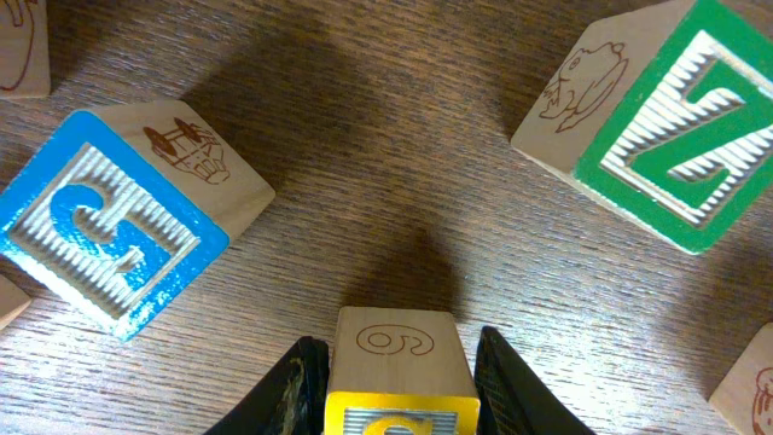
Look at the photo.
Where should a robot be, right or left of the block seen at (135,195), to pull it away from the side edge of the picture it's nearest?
right

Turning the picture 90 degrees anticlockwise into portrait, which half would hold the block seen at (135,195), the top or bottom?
bottom

